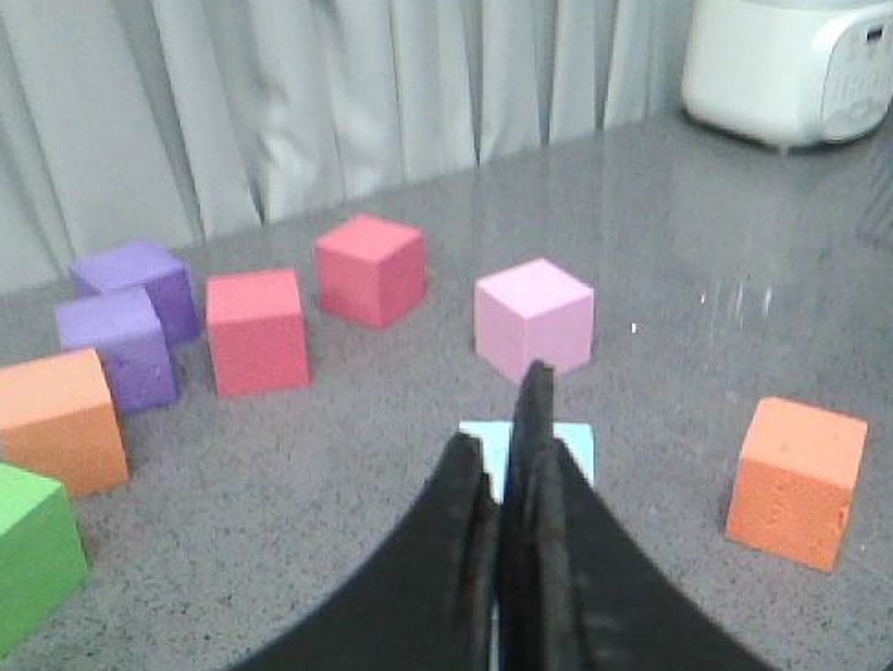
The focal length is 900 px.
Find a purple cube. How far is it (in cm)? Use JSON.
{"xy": [116, 322], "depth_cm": 58.4}
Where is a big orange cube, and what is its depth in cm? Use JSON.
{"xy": [802, 451], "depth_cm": 48.6}
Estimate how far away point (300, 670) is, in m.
0.064
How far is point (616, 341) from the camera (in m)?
0.690
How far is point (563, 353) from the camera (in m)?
0.641
